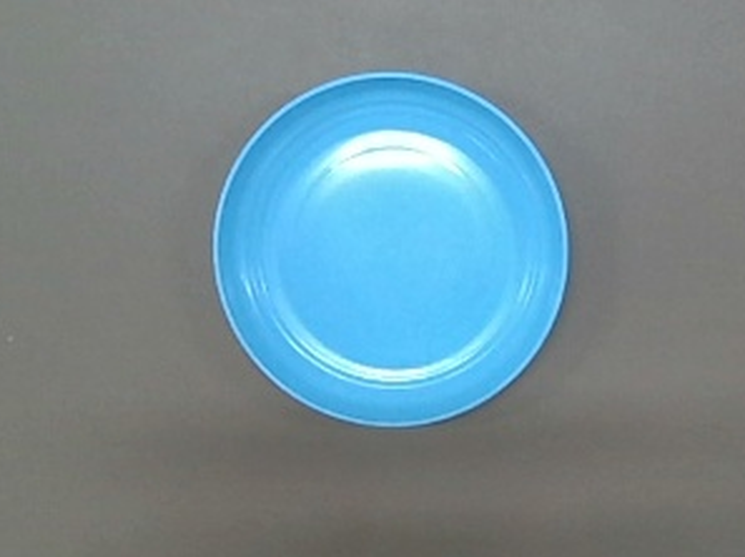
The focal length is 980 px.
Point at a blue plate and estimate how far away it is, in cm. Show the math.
Location: (390, 249)
Edges: (214, 250), (568, 250)
Apparent span = 568 - 214 = 354 px
Actual span ≈ 19.8 cm
Distance from the camera = focal length × actual span / apparent span = 980 × 19.8 / 354 = 54.8 cm
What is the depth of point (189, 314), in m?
0.571
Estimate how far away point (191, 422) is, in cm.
57.8
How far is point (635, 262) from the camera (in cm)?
56.7
